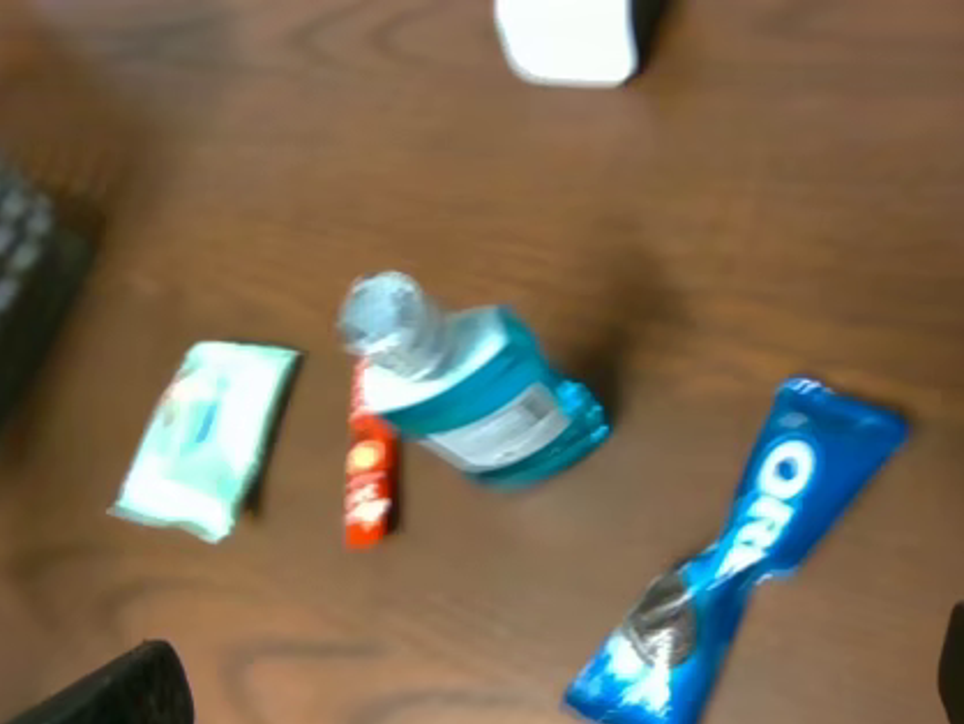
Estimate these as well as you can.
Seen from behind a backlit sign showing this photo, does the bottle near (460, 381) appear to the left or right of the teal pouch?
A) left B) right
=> A) left
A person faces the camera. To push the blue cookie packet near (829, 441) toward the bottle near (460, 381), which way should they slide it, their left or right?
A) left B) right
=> B) right
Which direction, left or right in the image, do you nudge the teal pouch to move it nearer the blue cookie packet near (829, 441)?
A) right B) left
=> A) right
